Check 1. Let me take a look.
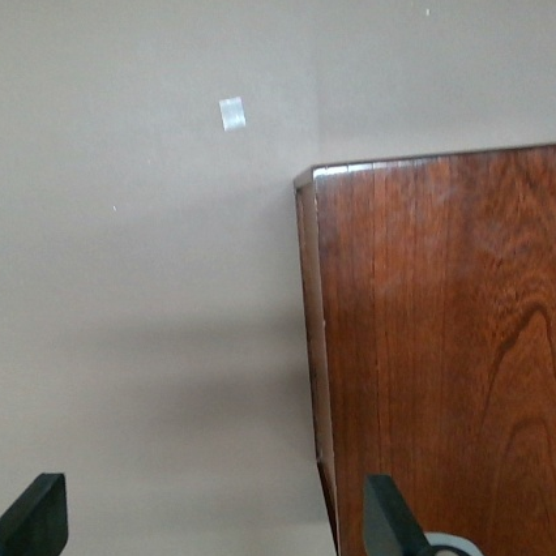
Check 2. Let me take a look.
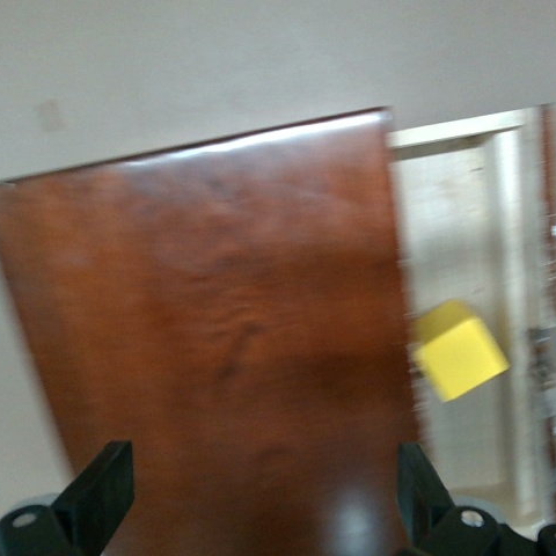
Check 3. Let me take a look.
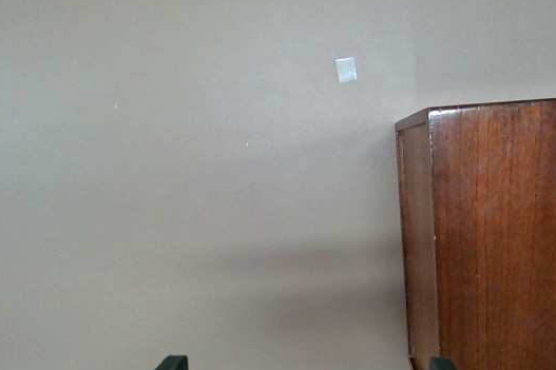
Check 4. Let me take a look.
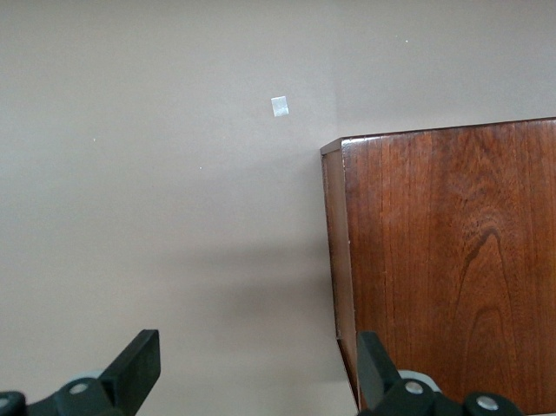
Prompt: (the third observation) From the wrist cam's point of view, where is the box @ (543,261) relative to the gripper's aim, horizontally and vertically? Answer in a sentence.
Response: For the TCP to aim directly at the box @ (543,261), the required in-plane correction is 196 millimetres right and 1 millimetre up.

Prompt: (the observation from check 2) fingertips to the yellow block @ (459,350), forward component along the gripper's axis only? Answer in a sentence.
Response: Along the gripper's pointing direction, the yellow block @ (459,350) lies ahead of the fingertips by 199 millimetres.

